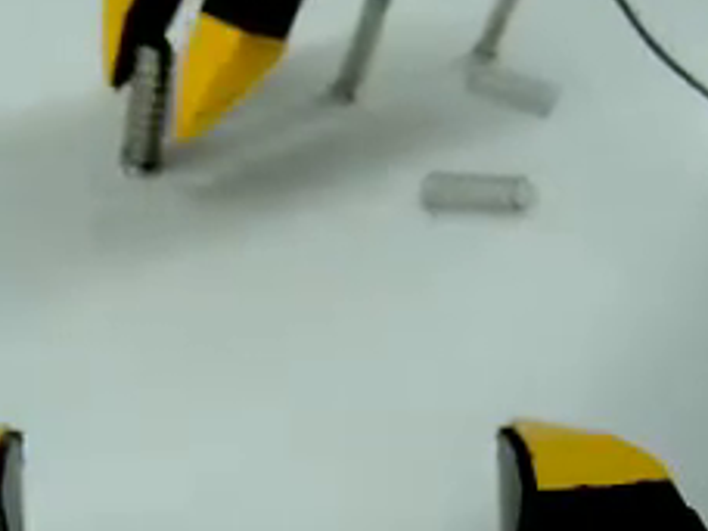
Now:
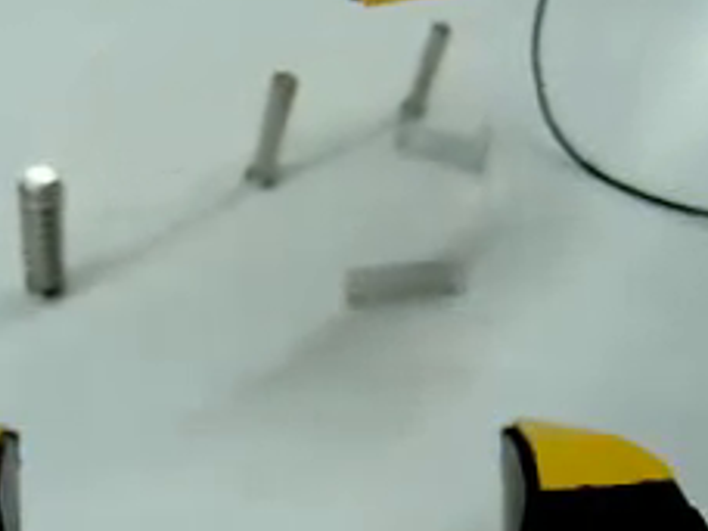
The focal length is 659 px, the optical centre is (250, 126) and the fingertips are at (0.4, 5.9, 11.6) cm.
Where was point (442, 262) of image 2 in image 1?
[515, 178]
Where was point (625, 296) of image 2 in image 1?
[681, 237]
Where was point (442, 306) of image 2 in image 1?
[512, 222]
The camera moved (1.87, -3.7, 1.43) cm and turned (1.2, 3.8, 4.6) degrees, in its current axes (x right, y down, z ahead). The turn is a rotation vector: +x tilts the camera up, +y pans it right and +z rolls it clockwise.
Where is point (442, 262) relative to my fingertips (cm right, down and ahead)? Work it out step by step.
Match in image 1: (515, 178)
Lens distortion: large, but it mostly cancels out here
Without the rotation = (515, 178) rotated by (-1.2, -3.8, -4.6) degrees = (470, 171)
Parallax in y = 171 - 262 = -91 px
Pixels from centre = 171 - 126 = 45 px
Depth = (focal length · move down - pixels from centre · move ahead) / parallax = (659 · (-3.7) - 45 · 1.43) / (-91) = (-2438.3 - 64.35) / (-91) = -2502.65 / (-91) = 27.5 cm
Right of the camera ≈ 8.4 cm
Down from the camera ≈ 6.0 cm
From the fingertips = (right, down, depth) - fingertips = (8.4, 6.0, 27.5) - (0.4, 5.9, 11.6) = (8.0, 0.1, 15.9) cm
Is that point where the fingertips would close? no
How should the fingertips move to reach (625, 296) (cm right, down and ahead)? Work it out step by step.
Match in image 1: (681, 237)
Lens distortion: too large to triangulate
Depth by eye ≈ 28.7 cm
Right of the camera ≈ 19.0 cm
Down from the camera ≈ 8.6 cm
From the fingertips = (right, down, depth) - fingertips = (19.0, 8.6, 28.7) - (0.4, 5.9, 11.6) = (18.6, 2.7, 17.1) cm
Is that point where the fingertips would close? no
